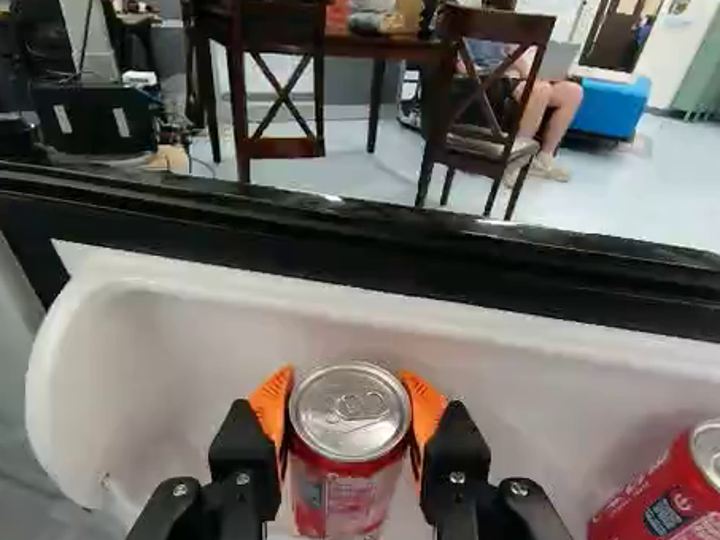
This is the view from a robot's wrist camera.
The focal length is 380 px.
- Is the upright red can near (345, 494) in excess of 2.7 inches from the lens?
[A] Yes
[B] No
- [A] Yes
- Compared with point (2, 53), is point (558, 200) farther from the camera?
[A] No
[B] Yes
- [B] Yes
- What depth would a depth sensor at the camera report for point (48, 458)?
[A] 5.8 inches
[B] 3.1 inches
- [A] 5.8 inches
